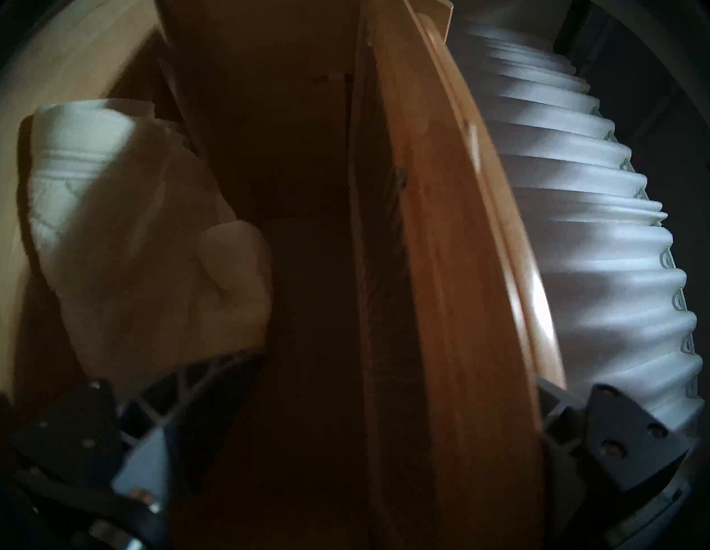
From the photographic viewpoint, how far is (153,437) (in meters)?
0.053

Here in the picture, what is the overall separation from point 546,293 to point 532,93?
142.6 cm

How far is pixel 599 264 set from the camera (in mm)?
1114

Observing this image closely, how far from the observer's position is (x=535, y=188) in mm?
1204

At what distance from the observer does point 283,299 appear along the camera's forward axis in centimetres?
36.5

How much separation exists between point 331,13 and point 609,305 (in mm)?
1487

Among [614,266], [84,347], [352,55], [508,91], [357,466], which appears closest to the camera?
[84,347]

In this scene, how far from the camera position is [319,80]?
0.757ft

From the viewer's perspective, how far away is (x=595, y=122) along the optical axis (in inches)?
60.41

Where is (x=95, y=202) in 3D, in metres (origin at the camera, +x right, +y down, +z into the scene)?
(-0.123, -0.034, 0.108)

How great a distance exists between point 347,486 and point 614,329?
135.8cm

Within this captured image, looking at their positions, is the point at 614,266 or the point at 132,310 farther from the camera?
the point at 614,266

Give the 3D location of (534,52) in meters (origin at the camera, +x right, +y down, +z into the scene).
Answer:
(1.520, -1.866, 1.864)

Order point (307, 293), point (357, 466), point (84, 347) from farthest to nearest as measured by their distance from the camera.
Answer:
point (307, 293), point (357, 466), point (84, 347)

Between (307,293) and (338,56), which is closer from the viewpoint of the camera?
(338,56)

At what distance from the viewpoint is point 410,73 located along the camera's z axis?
98mm

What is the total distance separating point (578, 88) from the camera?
172.4 cm

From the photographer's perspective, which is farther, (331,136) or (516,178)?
(516,178)

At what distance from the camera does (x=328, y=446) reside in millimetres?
306

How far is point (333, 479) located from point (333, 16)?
44.7 centimetres

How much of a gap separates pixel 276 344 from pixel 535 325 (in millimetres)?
309

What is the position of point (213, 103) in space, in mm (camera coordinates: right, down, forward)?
(-136, -166, 239)

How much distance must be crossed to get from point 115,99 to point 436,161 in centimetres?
18.1
